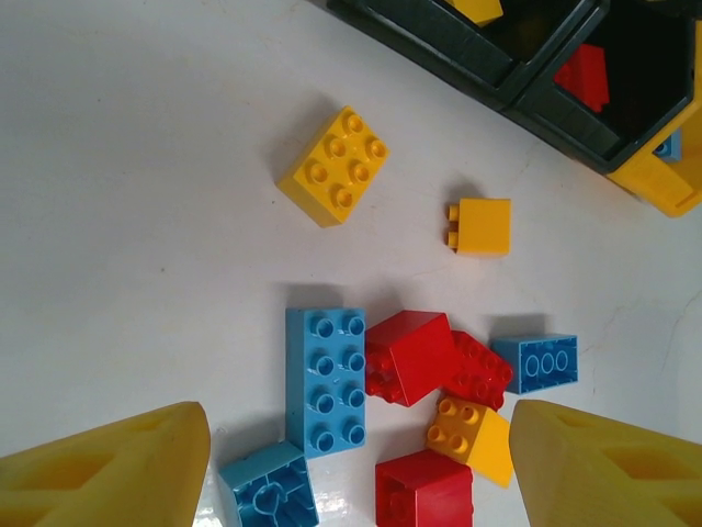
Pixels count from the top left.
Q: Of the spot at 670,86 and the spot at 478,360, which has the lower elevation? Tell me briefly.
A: The spot at 478,360 is lower.
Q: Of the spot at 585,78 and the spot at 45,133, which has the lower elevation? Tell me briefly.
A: The spot at 45,133 is lower.
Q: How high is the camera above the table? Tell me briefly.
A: It's 185 millimeters up.
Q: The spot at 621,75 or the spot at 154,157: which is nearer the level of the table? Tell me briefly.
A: The spot at 154,157 is lower.
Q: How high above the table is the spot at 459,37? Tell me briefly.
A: Its height is 40 millimeters.
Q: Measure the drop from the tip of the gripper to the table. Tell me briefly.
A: The drop is 106 millimeters.
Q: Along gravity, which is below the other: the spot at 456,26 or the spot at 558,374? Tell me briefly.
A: The spot at 558,374 is lower.
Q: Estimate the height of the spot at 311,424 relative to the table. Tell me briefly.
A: Its height is 19 millimeters.
